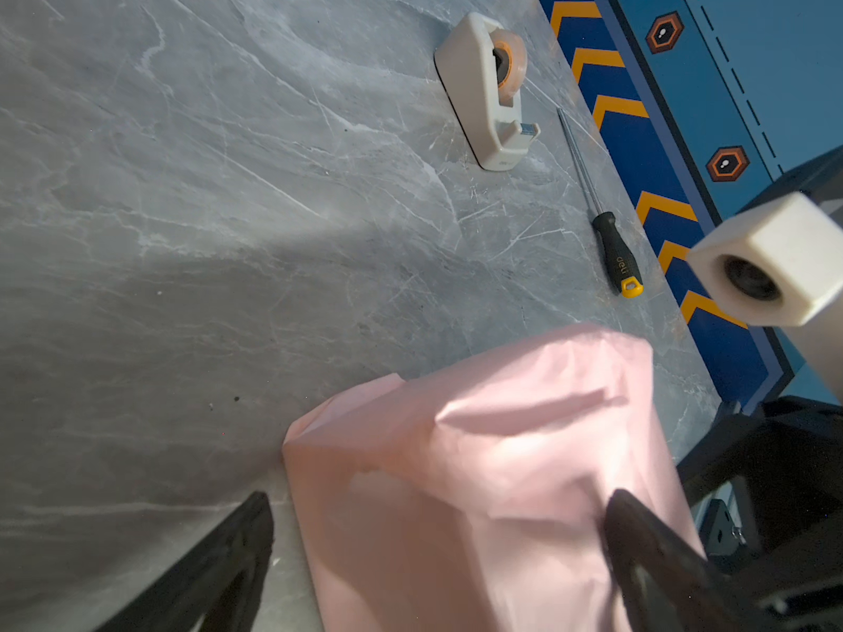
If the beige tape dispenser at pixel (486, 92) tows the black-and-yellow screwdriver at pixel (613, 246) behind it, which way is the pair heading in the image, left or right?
Left.

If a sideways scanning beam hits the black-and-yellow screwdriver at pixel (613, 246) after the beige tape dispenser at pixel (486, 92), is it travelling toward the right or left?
Right.

